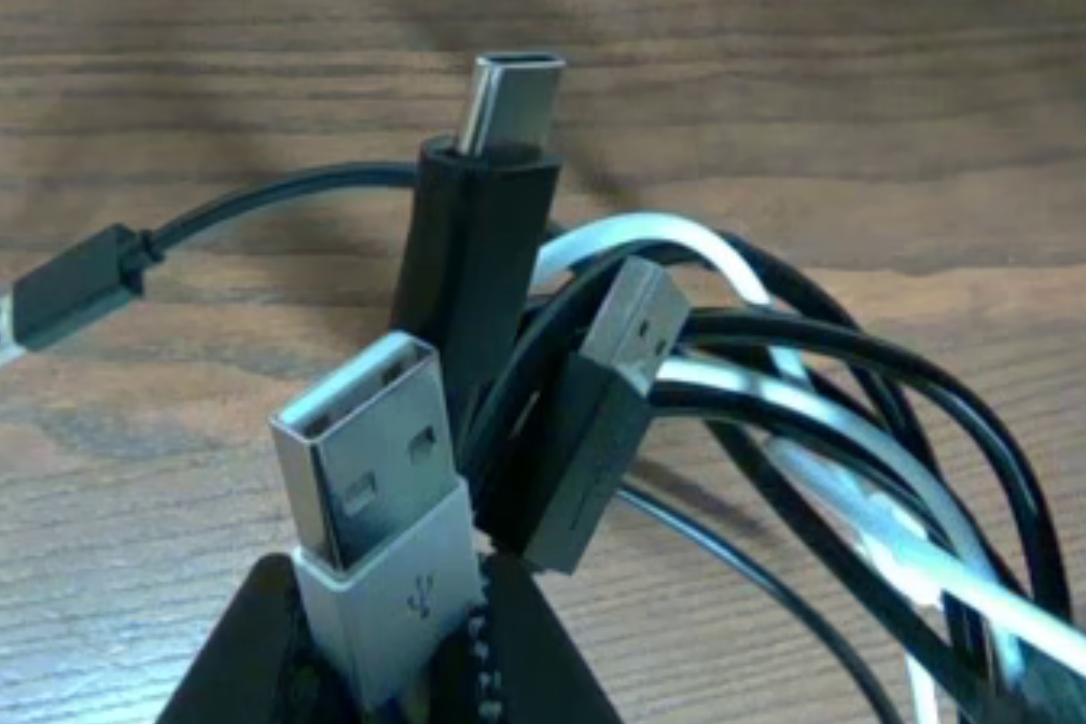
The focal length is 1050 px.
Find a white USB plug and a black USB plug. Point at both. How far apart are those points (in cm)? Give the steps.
White USB plug: at (363, 437), depth: about 7.4 cm
Black USB plug: at (570, 450), depth: about 10.4 cm
Offset across the image: about 2.1 cm
Depth offset = 10.4 - 7.4 = 3.0 cm
Total distance = sqrt(offset across the image^2 + depth offset^2) = sqrt(2.1^2 + 3.0^2) = 3.7 cm
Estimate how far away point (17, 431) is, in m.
0.228
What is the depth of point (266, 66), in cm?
25.1
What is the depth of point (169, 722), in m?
0.065
